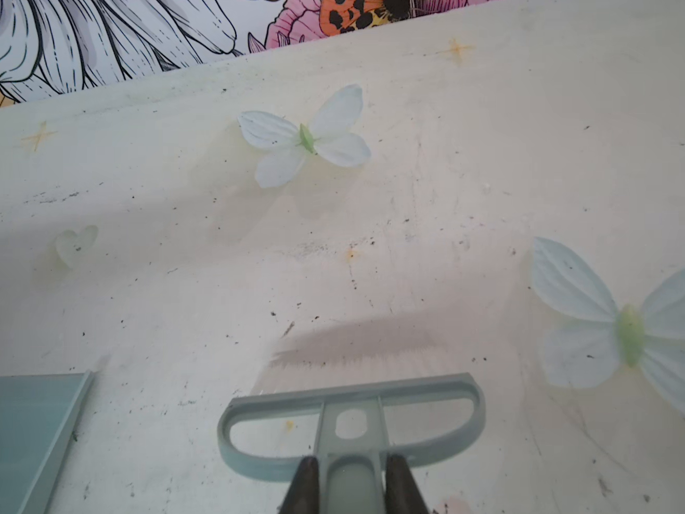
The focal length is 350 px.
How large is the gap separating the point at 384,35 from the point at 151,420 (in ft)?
1.09

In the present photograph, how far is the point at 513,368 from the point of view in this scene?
0.593 ft

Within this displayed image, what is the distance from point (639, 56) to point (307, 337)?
313 mm

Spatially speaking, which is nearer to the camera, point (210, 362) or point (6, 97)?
point (210, 362)

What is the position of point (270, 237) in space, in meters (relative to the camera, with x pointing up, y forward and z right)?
(0.011, 0.243, -0.049)

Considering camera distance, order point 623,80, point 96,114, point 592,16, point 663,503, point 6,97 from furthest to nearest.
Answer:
point 6,97
point 96,114
point 592,16
point 623,80
point 663,503

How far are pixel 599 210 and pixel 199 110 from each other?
314 millimetres

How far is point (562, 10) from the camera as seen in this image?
0.30m

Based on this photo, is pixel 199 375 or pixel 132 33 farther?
pixel 132 33

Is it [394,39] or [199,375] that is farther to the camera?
[394,39]

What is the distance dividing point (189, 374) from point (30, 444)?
0.10 meters

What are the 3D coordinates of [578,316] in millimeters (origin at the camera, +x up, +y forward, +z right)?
(-31, 188, 130)

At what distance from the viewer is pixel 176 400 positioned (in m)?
0.20

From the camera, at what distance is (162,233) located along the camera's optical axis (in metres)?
0.26

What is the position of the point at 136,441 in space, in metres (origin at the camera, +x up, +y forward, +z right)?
(-0.097, 0.195, -0.116)

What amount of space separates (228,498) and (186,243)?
0.15m

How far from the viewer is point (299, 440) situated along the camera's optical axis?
181 millimetres

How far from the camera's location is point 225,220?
25.5cm

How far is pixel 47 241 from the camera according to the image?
0.894 ft

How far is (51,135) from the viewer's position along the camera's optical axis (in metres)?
0.33

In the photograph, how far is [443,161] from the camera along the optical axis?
24.9cm

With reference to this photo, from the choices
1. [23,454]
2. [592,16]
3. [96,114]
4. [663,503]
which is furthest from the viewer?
[96,114]

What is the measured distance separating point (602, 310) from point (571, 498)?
0.09 meters
